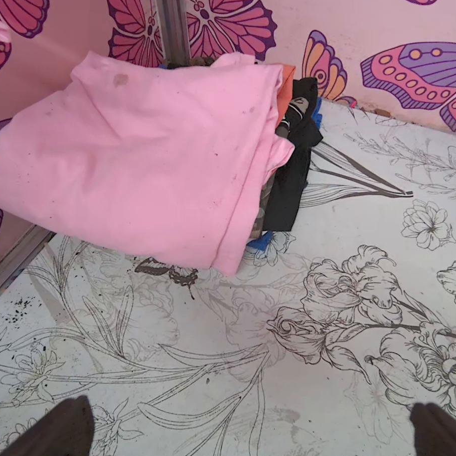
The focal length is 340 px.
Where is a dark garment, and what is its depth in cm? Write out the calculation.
Location: (304, 135)
Endpoints: (283, 231), (311, 78)
Span in pixels = √((311 - 283)² + (231 - 78)²) = 156 px
Real span ≈ 17.7 cm
Depth = focal length × real span / span in pixels = 340 × 17.7 / 156 = 38.6 cm
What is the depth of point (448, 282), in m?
0.322
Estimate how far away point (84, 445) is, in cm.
9.6
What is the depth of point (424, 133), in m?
0.449
